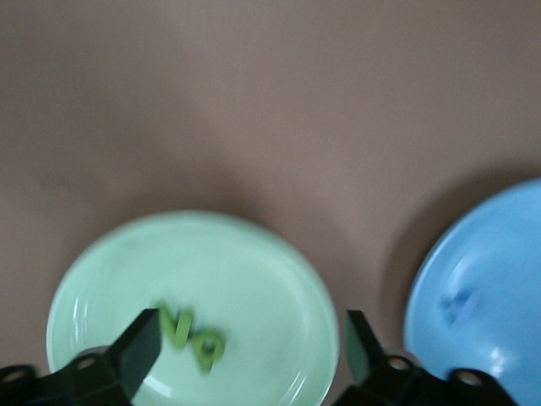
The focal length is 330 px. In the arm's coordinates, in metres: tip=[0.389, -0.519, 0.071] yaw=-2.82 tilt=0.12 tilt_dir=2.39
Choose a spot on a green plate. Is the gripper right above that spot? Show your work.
Green plate: pixel (248, 288)
Where the gripper would land: (252, 274)
Gap right in the picture: about -0.003 m
Gap up in the picture: about -0.011 m
Picture right, in the arm's axes = (cos(yaw), sin(yaw)) = (cos(-2.82), sin(-2.82)) = (-0.949, -0.316)
Picture up, in the arm's axes = (-sin(yaw), cos(yaw)) = (0.316, -0.949)
Move = gap right * picture right + gap up * picture up = -0.003 * (-0.949, -0.316) + (-0.011) * (0.316, -0.949) = (-0.001, 0.011) m
New position = tip + move = (0.389, -0.519) + (-0.001, 0.011) = (0.388, -0.508) m
Distance to move = sqrt((-0.001)^2 + 0.011^2) = 0.011 m
Lined up (within 0.02 m)? 0.011 < 0.02, so yes
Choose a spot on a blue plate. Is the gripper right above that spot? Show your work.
Blue plate: pixel (474, 310)
Where the gripper would land: (252, 274)
Gap right in the picture: about 0.166 m
Gap up in the picture: about -0.036 m
Picture right, in the arm's axes = (cos(yaw), sin(yaw)) = (cos(-2.82), sin(-2.82)) = (-0.949, -0.316)
Picture up, in the arm's axes = (-sin(yaw), cos(yaw)) = (0.316, -0.949)
Move = gap right * picture right + gap up * picture up = 0.166 * (-0.949, -0.316) + (-0.036) * (0.316, -0.949) = (-0.169, -0.018) m
New position = tip + move = (0.389, -0.519) + (-0.169, -0.018) = (0.220, -0.537) m
Distance to move = sqrt((-0.169)^2 + (-0.018)^2) = 0.170 m
Lined up (within 0.02 m)? 0.170 >= 0.02, so no
